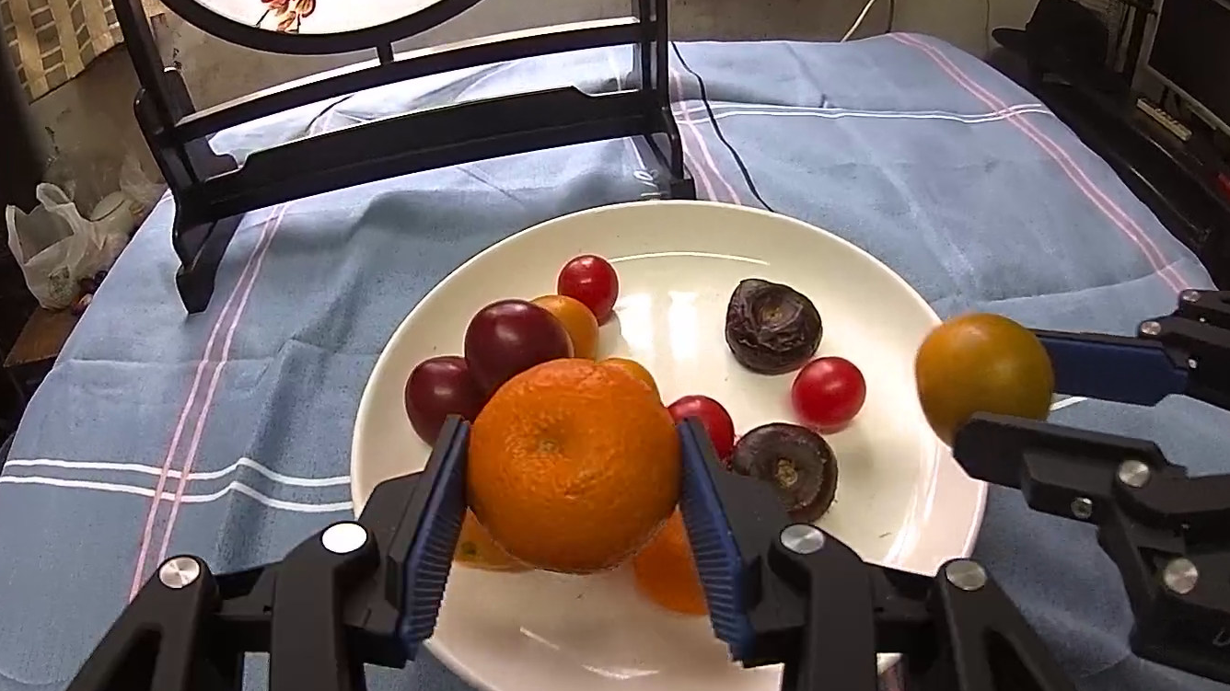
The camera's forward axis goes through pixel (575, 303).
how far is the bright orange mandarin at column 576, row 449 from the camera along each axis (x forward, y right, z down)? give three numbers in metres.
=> (0.100, 0.001, 0.028)
